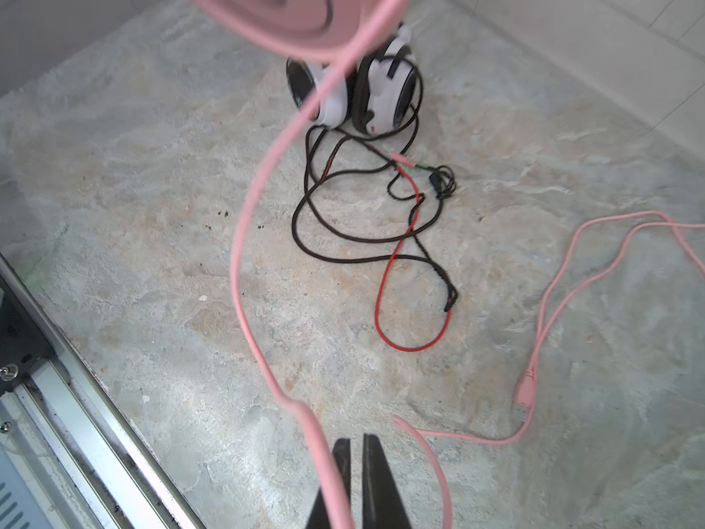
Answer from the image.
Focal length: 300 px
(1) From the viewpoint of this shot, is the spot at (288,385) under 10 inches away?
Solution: No.
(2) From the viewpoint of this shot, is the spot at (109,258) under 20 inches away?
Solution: Yes.
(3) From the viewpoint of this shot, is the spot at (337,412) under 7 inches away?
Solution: No.
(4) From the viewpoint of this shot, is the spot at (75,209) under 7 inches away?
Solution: No.
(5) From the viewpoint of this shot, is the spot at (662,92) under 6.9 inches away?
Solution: No.
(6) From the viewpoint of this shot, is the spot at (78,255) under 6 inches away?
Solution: No.
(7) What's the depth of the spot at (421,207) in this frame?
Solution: Roughly 15.2 inches.
